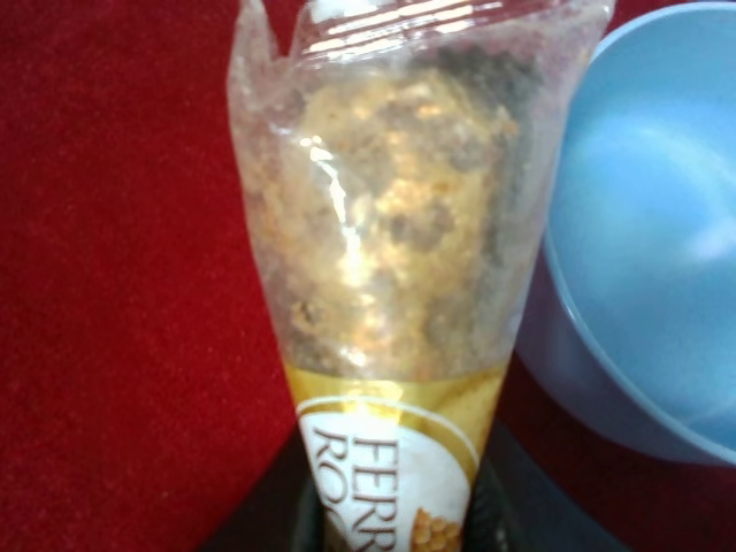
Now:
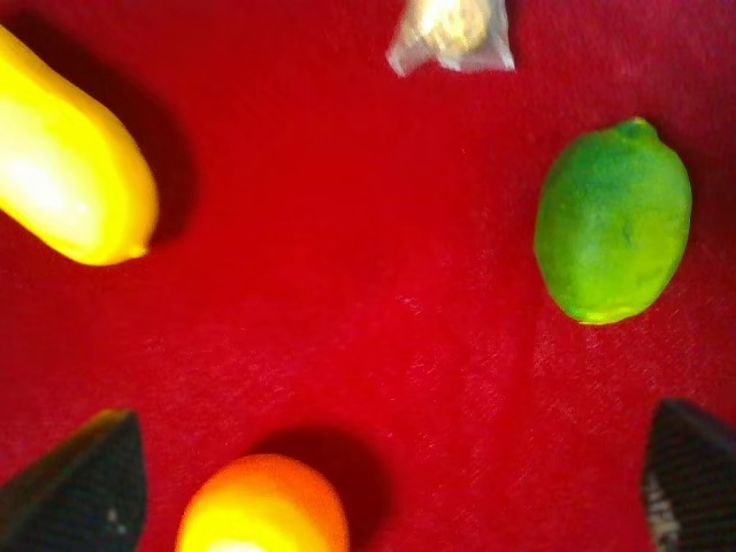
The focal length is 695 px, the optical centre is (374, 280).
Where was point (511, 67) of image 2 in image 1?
out of view
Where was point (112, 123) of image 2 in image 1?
out of view
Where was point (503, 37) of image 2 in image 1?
out of view
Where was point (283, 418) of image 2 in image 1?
out of view
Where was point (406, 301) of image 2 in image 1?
out of view
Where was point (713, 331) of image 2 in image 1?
out of view
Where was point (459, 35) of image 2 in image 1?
out of view
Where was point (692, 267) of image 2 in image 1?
out of view
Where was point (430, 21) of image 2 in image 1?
out of view
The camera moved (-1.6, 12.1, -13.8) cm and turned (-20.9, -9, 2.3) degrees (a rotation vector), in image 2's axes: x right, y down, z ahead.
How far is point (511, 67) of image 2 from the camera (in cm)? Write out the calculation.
In image 1: out of view, so can't triangulate
Depth ≈ 31.9 cm
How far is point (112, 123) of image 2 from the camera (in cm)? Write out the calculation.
In image 1: out of view, so can't triangulate
Depth ≈ 29.4 cm
